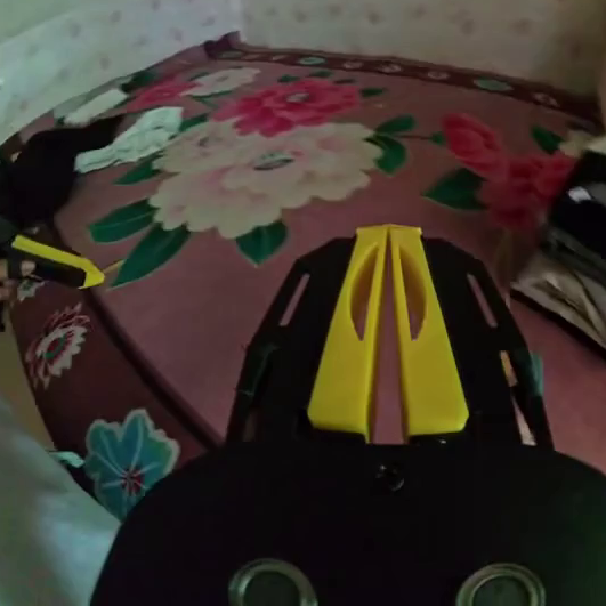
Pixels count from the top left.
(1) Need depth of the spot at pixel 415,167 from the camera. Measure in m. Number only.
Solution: 0.694
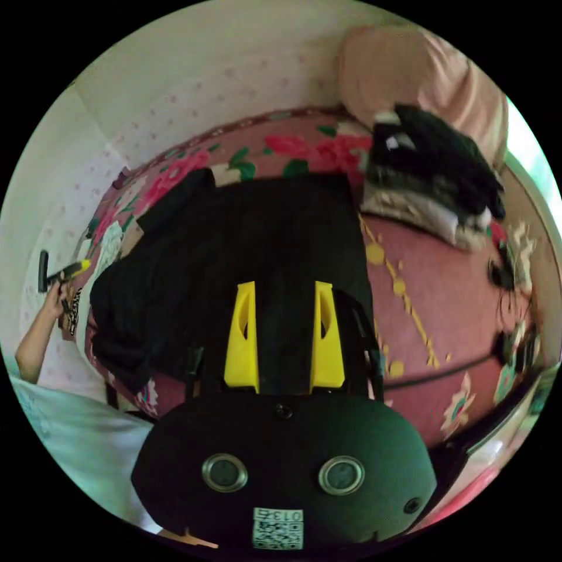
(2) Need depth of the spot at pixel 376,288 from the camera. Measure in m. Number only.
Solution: 0.323
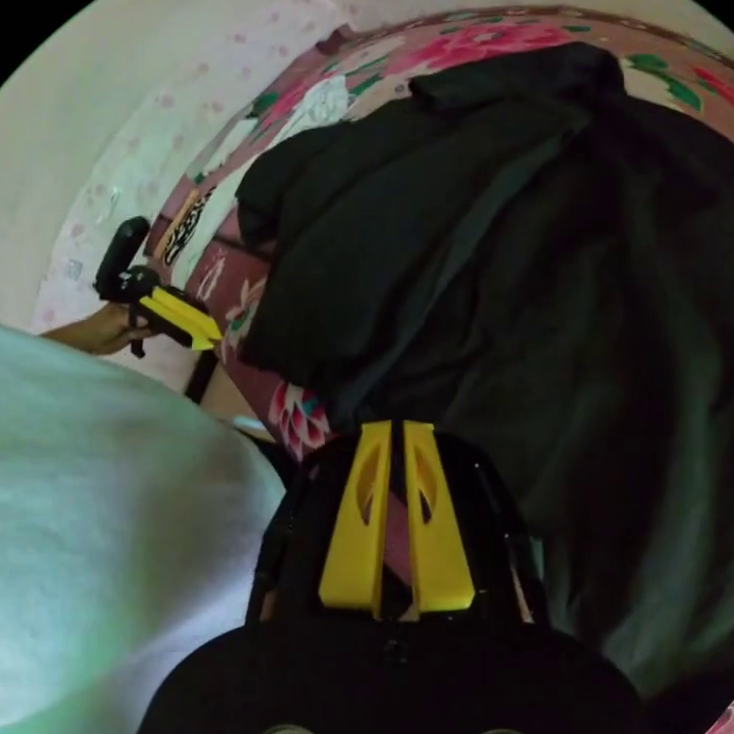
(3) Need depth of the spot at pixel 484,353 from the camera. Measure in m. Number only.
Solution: 0.206
